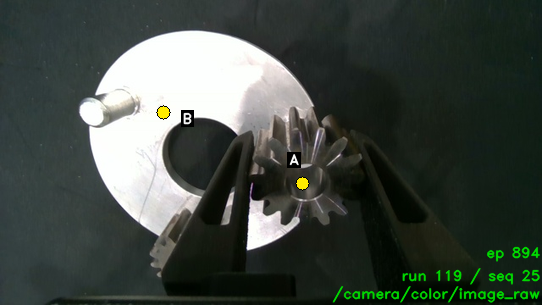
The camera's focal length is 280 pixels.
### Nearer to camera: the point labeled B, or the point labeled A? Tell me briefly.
It looks like the point labeled A is nearer.

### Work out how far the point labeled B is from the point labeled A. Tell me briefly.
roughly 9.6 cm

